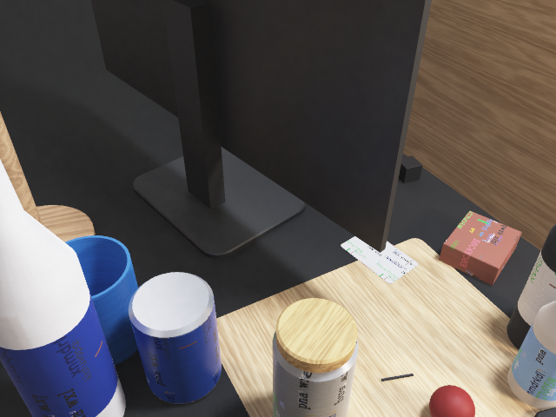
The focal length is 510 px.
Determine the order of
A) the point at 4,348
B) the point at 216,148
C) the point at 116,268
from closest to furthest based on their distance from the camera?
the point at 4,348
the point at 116,268
the point at 216,148

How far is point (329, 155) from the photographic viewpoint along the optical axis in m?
0.505

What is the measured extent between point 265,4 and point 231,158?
342mm

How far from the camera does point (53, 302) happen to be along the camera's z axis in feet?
1.145

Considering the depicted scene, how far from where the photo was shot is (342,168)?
0.498 metres

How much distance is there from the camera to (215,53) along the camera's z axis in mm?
579

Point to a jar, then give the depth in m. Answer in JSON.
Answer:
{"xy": [314, 360], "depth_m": 0.367}

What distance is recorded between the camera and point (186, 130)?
2.156 feet

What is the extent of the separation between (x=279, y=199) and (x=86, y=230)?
259 millimetres

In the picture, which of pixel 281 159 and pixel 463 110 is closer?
pixel 281 159

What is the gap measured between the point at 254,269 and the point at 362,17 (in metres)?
0.332

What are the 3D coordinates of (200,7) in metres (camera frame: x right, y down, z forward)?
(-0.082, -0.211, 0.539)

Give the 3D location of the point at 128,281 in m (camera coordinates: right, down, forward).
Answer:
(-0.143, 0.070, 0.489)

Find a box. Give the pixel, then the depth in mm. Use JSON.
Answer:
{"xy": [479, 247], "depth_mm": 617}

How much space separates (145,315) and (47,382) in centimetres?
8.8

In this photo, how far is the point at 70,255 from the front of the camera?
1.213ft

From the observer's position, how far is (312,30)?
451mm

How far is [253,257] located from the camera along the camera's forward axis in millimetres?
644

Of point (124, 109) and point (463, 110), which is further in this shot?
point (124, 109)
